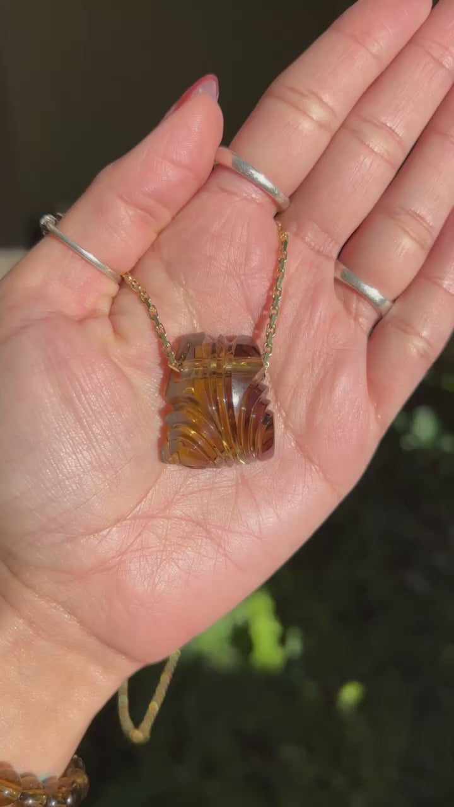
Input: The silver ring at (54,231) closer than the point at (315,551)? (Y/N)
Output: Y.
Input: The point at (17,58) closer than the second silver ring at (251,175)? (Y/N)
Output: N.
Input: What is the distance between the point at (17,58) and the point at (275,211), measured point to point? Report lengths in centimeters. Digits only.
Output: 10.7
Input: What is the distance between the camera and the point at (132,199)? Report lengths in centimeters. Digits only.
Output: 22.4
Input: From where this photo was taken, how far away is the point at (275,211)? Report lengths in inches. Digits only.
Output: 9.7
